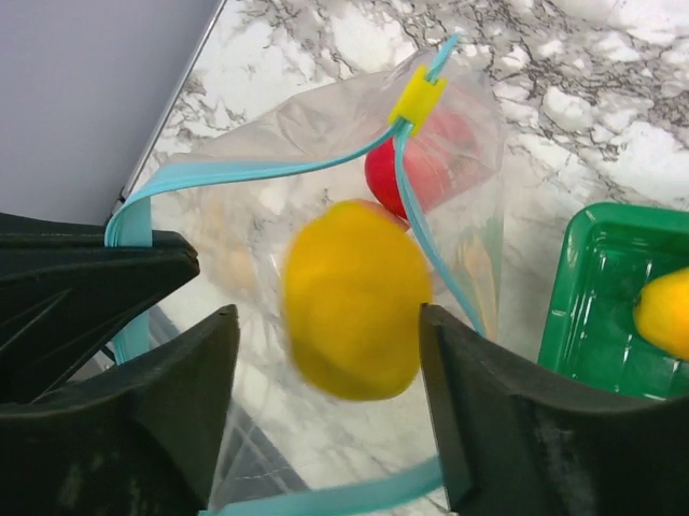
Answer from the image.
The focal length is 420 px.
Q1. Estimate, in the real 3D scene, the distance from the spot at <42, 175> to the spot at <15, 127>.
A1. roughly 6.3 cm

Q2. What distance is the spot at <15, 127> from the camera at?
A2. The spot at <15, 127> sits about 44.6 cm away.

Q3. Depth of the spot at <142, 92> from the viewer?
A3. Roughly 51.8 cm from the viewpoint.

